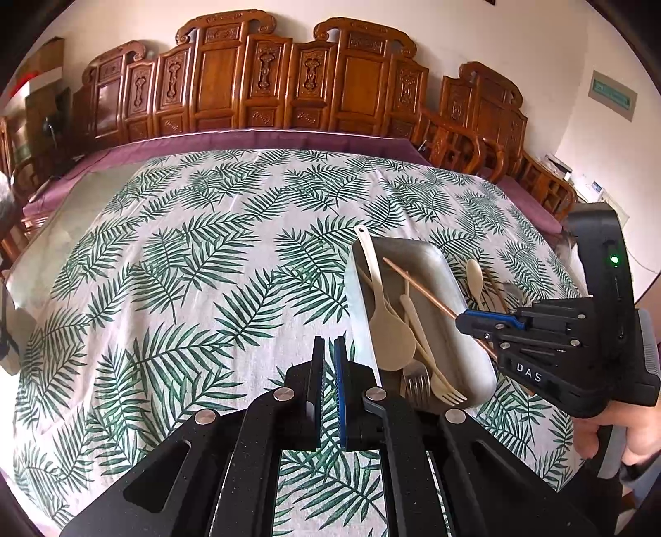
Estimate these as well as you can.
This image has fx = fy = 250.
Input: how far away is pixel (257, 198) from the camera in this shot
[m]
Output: Somewhere near 0.413 m.
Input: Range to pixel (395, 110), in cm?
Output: Roughly 104.7 cm.
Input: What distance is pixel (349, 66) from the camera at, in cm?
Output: Looks like 89.4 cm.
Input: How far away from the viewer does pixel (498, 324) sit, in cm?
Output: Somewhere near 16.4 cm.
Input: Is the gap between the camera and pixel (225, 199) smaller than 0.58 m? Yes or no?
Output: yes
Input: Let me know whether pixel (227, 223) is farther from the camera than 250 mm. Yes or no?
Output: yes
